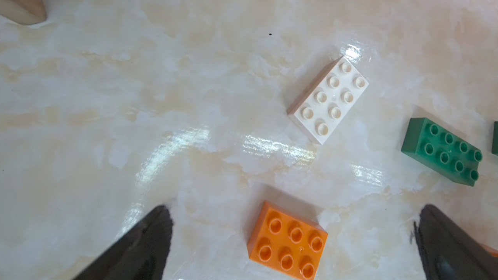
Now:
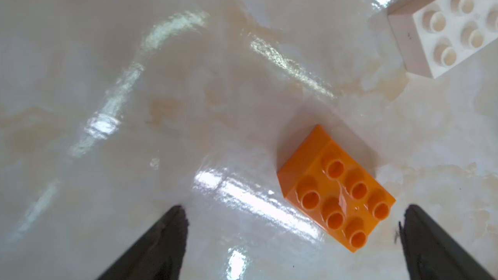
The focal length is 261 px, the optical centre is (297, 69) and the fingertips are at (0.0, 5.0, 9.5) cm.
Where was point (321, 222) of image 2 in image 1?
[278, 267]
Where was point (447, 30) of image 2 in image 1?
[317, 114]
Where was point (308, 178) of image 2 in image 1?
[262, 239]
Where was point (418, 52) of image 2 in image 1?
[308, 132]
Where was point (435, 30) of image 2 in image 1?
[308, 118]
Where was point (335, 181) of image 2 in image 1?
[279, 234]
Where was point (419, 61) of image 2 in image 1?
[311, 137]
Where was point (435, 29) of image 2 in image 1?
[307, 117]
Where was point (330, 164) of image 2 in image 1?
[271, 223]
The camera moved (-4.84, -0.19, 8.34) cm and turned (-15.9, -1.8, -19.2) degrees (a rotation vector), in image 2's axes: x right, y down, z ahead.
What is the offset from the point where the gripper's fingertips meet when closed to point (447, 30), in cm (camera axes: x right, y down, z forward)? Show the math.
In image 1: (317, 114)
Lens distortion: small
Without the rotation = (317, 114) rotated by (15.9, 1.8, 19.2) degrees = (321, 48)
Disparity in x = 321 - 447 = -126 px
Pixels from centre = 321 - 297 = 24 px
Depth = (focal length × move right - pixels from centre × move ahead) / disparity = (261 × (-4.84) - 24 × 8.34) / (-126) = (-1263.24 - 200.16) / (-126) = -1463.4 / (-126) = 11.6 cm
Right of the camera = (x - centre x) × depth / focal length = (447 - 297) × 11.6 / 261 = 6.7 cm
Down from the camera = (y - centre y) × depth / focal length = (30 - 69) × 11.6 / 261 = -1.7 cm
From the fingertips = (right, down, depth) - fingertips = (6.7, -1.7, 11.6) - (0.0, 5.0, 9.5) = (6.7, -6.7, 2.1) cm
Between the fingers? no
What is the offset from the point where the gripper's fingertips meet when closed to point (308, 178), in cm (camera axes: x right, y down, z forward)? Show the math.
In image 1: (262, 239)
Lens distortion: small
Without the rotation = (262, 239) rotated by (15.9, 1.8, 19.2) degrees = (238, 134)
Disparity in x = 238 - 308 = -70 px
Pixels from centre = 238 - 297 = -59 px
Depth = (focal length × move right - pixels from centre × move ahead) / disparity = (261 × (-4.84) - (-59) × 8.34) / (-70) = (-1263.24 - (-492.06)) / (-70) = -771.18 / (-70) = 11.0 cm
Right of the camera ≈ 0.4 cm
Down from the camera ≈ 4.3 cm
From the fingertips = (right, down, depth) - fingertips = (0.4, 4.3, 11.0) - (0.0, 5.0, 9.5) = (0.4, -0.7, 1.5) cm
Between the fingers? no
